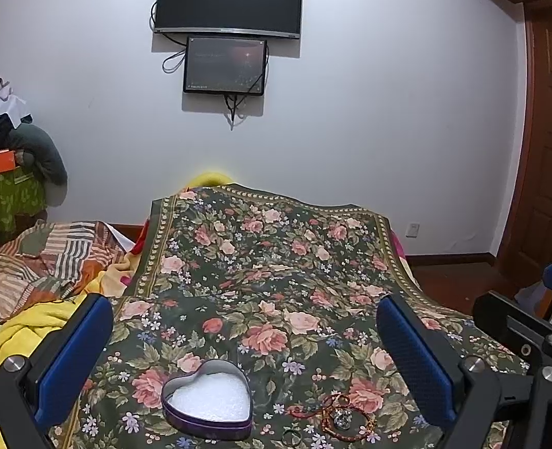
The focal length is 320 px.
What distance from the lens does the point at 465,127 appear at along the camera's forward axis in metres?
1.73

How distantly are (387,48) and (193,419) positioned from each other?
1855 mm

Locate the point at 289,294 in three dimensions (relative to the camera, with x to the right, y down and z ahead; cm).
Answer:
(2.6, 13.1, 58.8)

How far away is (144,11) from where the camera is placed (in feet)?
4.17

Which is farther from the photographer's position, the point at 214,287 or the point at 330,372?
the point at 214,287

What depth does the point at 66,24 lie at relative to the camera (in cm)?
120.5

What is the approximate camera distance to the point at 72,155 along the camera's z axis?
147.9cm

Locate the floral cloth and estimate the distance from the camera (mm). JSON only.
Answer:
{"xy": [295, 287], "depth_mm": 614}

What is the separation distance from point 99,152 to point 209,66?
763 millimetres

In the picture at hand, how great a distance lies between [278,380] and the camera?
364mm

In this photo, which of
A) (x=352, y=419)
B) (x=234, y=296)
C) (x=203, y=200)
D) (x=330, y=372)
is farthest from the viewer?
(x=203, y=200)

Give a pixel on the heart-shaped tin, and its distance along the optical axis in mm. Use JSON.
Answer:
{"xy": [206, 399], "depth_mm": 302}

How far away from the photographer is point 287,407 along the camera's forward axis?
338 millimetres

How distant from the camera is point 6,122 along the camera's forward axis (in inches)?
41.27

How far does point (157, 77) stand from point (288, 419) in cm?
159.9

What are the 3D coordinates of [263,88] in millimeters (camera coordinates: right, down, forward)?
(-52, -663, 1452)

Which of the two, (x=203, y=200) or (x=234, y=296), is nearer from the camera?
(x=234, y=296)

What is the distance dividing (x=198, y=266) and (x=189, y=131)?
1.05 meters

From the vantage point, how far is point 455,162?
1.80 m
